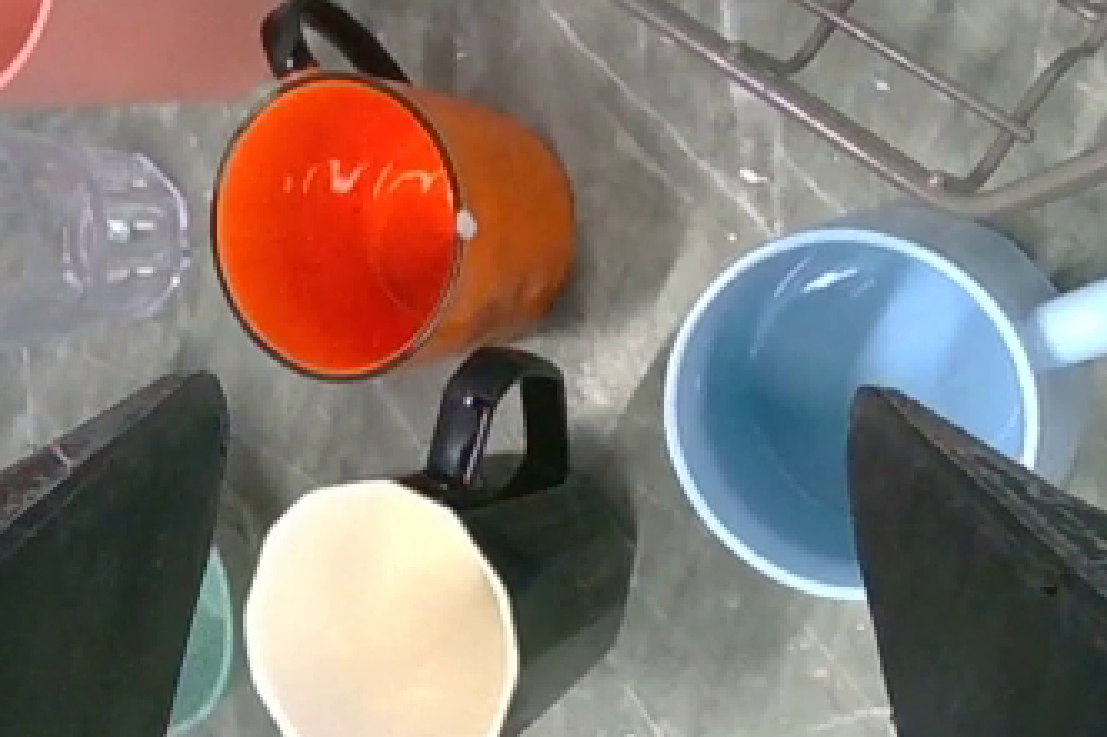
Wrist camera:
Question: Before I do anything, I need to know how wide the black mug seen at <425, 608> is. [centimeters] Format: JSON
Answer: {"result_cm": 7.7}

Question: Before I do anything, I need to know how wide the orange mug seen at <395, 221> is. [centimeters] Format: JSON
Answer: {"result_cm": 10.7}

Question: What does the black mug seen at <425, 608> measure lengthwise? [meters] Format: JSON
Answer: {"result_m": 0.109}

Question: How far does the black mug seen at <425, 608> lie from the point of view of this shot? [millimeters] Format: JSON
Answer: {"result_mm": 360}

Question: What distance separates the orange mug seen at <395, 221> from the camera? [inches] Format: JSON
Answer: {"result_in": 18.0}

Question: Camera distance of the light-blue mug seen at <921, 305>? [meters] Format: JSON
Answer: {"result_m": 0.381}

